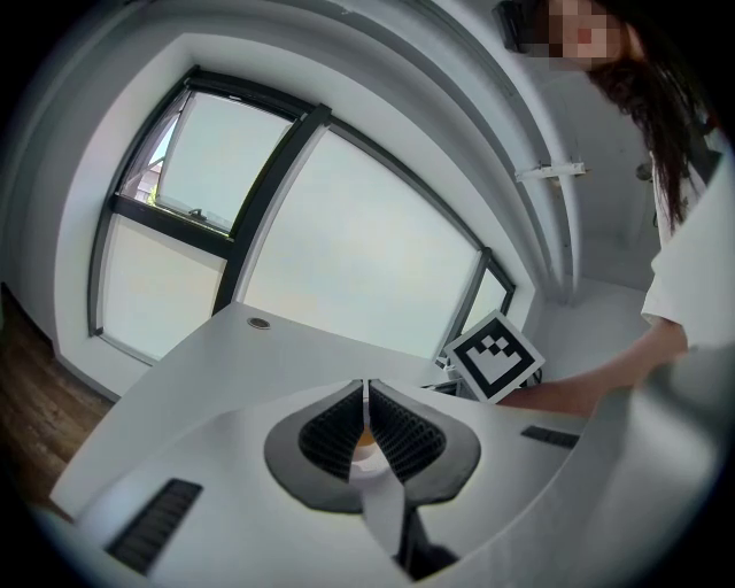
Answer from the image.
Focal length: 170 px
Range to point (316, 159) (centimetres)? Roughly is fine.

roughly 77 centimetres

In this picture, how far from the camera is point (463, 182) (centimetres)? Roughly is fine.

roughly 83 centimetres

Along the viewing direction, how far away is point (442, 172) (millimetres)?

roughly 843 millimetres

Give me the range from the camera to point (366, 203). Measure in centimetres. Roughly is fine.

roughly 95 centimetres

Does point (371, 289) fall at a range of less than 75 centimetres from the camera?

nope

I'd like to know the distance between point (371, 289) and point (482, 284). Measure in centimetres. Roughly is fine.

roughly 120 centimetres

